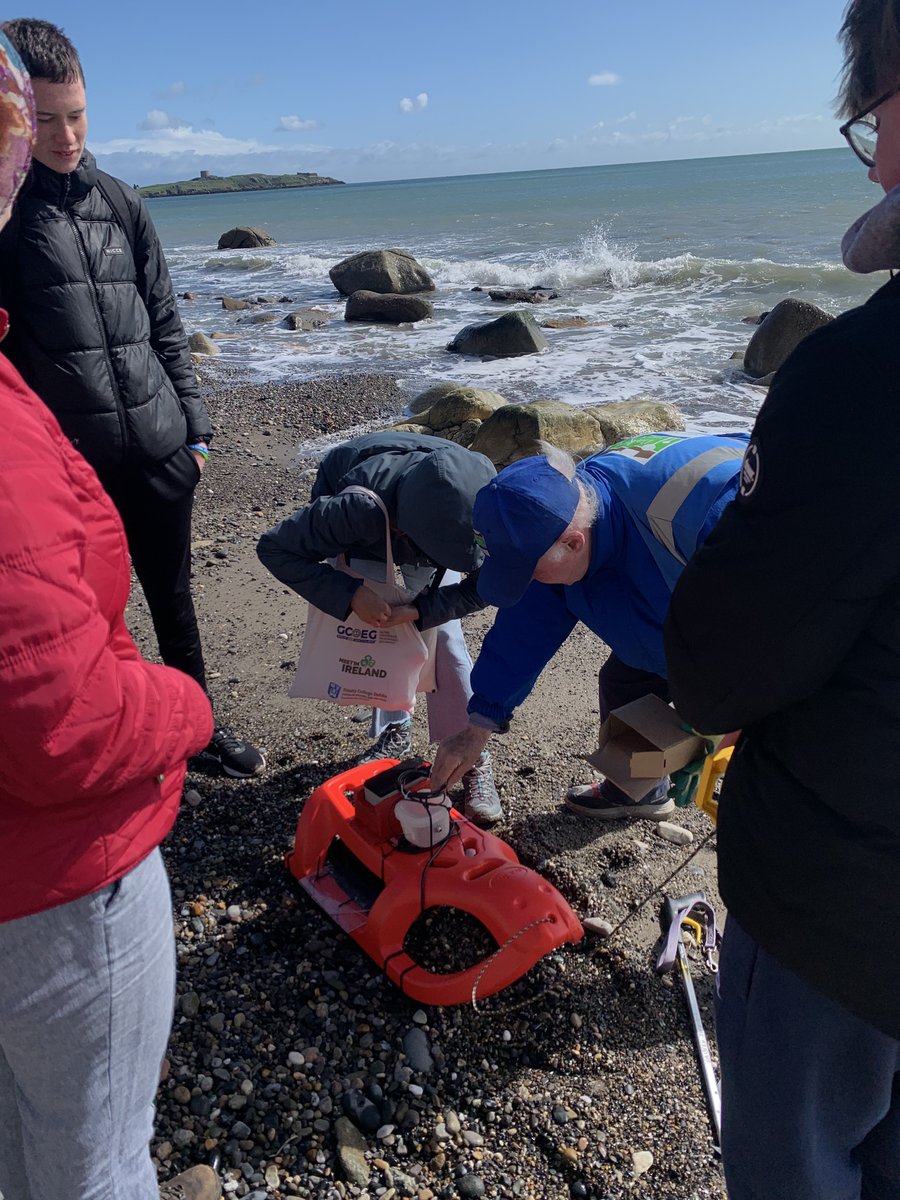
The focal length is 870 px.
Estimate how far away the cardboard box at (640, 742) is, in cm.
206.6
